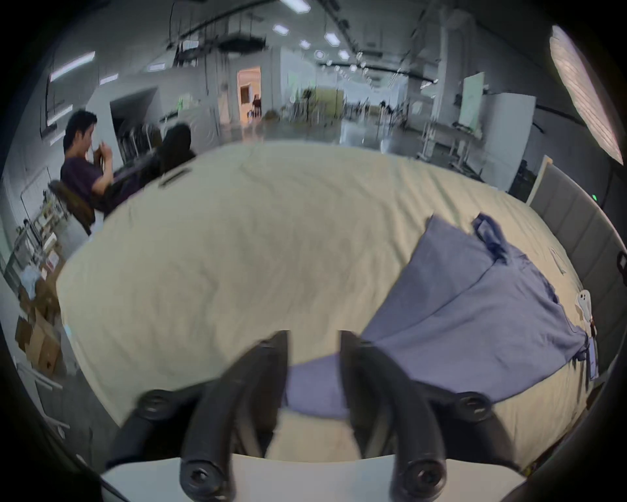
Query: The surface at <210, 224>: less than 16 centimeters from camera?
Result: no
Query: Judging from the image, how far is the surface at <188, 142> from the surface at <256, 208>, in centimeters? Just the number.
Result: 89.3
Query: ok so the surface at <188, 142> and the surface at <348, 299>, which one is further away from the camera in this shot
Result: surface at <188, 142>
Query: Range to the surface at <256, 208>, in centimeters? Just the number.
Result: 38.0
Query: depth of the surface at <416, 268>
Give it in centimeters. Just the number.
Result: 26.8
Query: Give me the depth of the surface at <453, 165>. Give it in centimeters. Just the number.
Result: 255.4
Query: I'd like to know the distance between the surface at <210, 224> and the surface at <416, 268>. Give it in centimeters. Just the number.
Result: 39.1
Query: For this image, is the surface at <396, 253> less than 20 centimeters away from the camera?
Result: no
